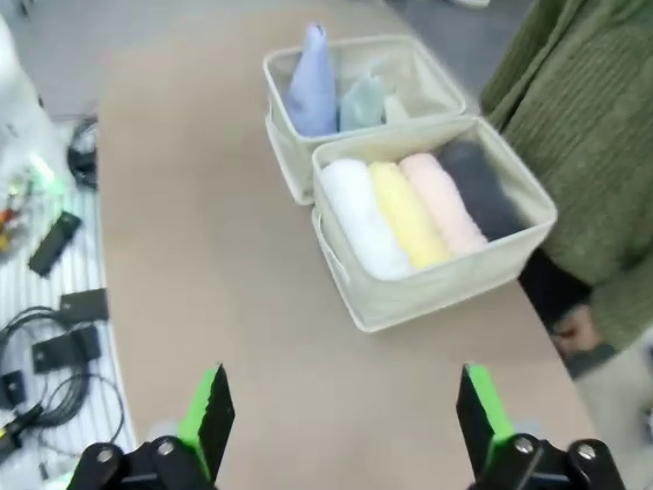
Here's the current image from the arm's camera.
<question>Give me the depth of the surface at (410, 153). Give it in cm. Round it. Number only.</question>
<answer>62</answer>
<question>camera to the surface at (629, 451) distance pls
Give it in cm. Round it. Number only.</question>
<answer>124</answer>
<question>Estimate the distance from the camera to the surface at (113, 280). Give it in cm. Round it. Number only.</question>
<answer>59</answer>
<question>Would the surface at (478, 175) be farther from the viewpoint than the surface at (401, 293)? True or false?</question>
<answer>true</answer>
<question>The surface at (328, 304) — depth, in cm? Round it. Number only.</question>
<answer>58</answer>
